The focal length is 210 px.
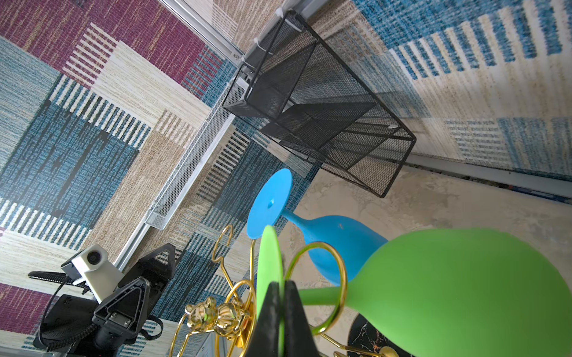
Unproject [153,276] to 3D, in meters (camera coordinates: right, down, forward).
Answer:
(-0.238, 0.166, 0.366)

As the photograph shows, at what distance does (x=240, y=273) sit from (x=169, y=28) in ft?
2.556

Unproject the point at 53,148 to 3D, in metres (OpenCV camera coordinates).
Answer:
(-0.592, -0.072, 0.510)

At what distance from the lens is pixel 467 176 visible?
38.6 cm

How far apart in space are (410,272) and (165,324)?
917 millimetres

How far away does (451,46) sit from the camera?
0.239 metres

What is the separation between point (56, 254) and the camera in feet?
1.850

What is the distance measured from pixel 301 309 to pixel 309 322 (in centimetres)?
48.0

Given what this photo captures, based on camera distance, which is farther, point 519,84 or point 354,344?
point 354,344

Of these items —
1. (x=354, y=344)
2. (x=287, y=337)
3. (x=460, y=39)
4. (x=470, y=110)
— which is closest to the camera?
(x=287, y=337)

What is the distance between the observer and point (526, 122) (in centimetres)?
26.4

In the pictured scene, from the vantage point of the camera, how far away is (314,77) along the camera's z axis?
0.479 metres

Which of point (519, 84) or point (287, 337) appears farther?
point (519, 84)

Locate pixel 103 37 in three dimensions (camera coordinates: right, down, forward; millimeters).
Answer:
(-453, -328, 498)

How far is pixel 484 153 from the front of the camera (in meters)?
0.350

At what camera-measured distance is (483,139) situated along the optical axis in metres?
0.328

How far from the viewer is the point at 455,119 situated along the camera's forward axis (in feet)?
1.079

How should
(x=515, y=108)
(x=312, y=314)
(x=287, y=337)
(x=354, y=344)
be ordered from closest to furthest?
(x=287, y=337) → (x=515, y=108) → (x=354, y=344) → (x=312, y=314)

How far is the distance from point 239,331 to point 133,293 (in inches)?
9.29

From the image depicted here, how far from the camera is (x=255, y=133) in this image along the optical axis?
69.8cm

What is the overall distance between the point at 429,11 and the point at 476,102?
0.139 m

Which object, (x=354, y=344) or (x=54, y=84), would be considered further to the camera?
(x=54, y=84)
